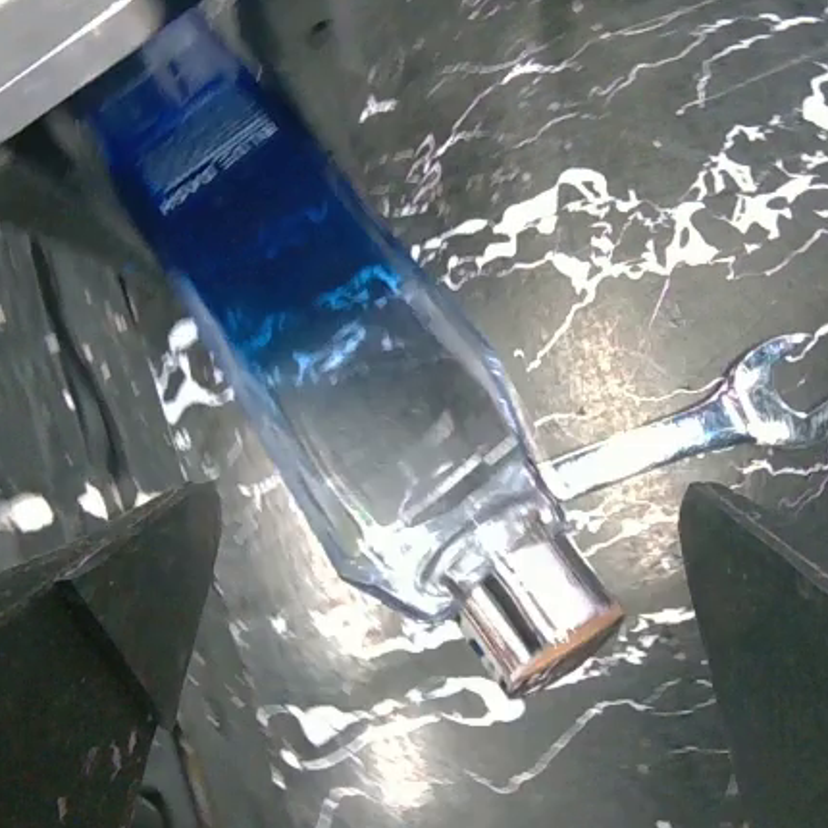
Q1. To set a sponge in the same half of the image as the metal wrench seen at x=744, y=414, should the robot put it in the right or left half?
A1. right

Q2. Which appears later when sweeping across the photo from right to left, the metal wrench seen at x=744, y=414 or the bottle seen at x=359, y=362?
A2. the bottle

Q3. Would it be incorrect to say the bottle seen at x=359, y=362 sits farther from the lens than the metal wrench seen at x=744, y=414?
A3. yes

